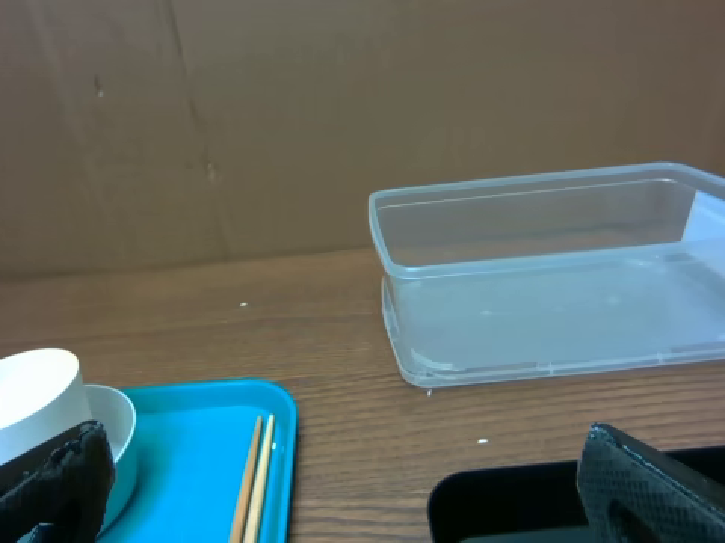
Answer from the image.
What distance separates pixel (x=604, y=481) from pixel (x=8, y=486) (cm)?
approx. 9.5 centimeters
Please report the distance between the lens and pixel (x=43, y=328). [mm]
approx. 523 millimeters
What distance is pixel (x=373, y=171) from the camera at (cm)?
approx. 59.8 centimeters
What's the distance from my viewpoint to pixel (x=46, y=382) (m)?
approx. 0.289 meters
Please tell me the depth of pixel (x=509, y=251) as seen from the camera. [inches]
approx. 20.7 inches
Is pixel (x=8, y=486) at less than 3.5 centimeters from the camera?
no
